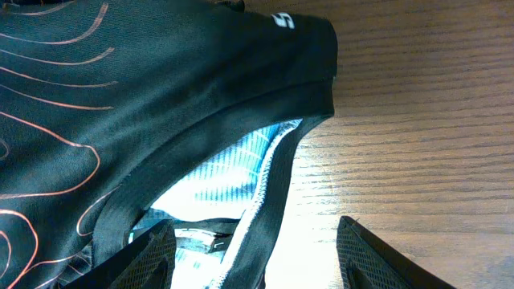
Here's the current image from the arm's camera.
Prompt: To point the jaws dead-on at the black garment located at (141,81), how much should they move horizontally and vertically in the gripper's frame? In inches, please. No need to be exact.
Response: Left: 2 inches; up: 2 inches.

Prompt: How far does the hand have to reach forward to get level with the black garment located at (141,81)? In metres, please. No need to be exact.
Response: 0.05 metres.

